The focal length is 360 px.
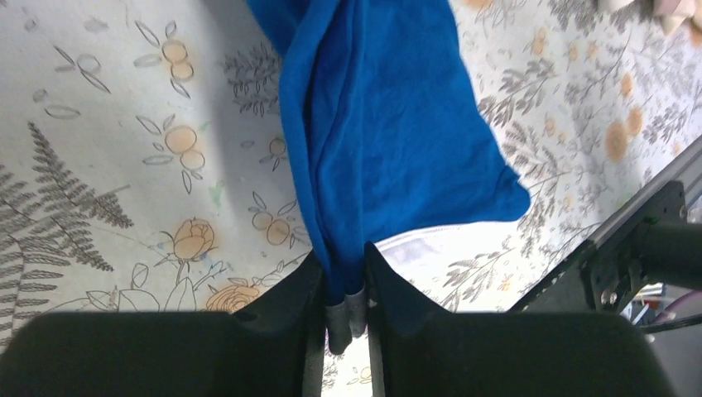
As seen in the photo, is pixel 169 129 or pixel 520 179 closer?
pixel 169 129

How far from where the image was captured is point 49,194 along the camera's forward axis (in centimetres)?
13.2

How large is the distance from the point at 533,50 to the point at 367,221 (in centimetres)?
19.4

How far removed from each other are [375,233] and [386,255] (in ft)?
0.069

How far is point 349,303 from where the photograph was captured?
0.422ft

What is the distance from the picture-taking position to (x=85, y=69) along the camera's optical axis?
0.135 m

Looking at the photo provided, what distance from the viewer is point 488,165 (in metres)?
0.225

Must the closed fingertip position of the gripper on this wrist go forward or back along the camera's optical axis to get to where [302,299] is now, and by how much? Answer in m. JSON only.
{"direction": "back", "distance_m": 0.063}

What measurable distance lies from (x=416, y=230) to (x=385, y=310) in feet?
0.467

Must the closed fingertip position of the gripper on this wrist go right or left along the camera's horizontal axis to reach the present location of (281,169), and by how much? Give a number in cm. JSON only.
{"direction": "left", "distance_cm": 3.3}

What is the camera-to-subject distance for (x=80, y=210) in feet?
0.449

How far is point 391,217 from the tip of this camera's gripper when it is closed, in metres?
0.054

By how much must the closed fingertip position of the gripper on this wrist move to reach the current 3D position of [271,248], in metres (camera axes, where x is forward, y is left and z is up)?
(0.026, 0.038, -0.004)

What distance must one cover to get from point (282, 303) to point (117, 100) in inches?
4.54

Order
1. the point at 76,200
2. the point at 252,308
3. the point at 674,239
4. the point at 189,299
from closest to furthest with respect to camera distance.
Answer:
the point at 252,308
the point at 76,200
the point at 189,299
the point at 674,239

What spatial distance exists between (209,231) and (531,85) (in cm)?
24.8

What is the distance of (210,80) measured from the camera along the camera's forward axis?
0.157 m

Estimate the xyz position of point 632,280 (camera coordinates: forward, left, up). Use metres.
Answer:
(0.344, -0.273, -0.077)

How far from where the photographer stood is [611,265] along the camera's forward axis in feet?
1.068

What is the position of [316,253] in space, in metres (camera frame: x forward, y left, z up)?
(0.126, 0.013, -0.018)

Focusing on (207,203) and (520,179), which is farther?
(520,179)

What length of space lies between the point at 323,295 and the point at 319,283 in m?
0.015

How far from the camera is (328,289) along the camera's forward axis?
12.2cm

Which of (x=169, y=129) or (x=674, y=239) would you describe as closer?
(x=169, y=129)

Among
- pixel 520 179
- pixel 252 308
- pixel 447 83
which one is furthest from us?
pixel 520 179

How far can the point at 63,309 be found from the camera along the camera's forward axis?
0.136 metres

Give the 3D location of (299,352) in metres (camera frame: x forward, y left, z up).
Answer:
(0.065, 0.010, -0.028)
